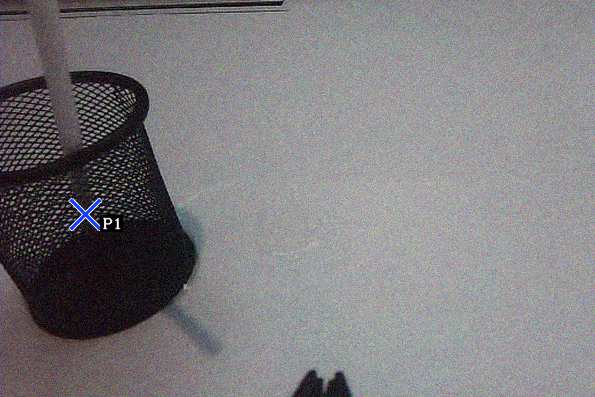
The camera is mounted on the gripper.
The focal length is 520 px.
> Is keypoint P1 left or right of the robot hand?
left
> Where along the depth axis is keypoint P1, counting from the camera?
roughly 0.234 m
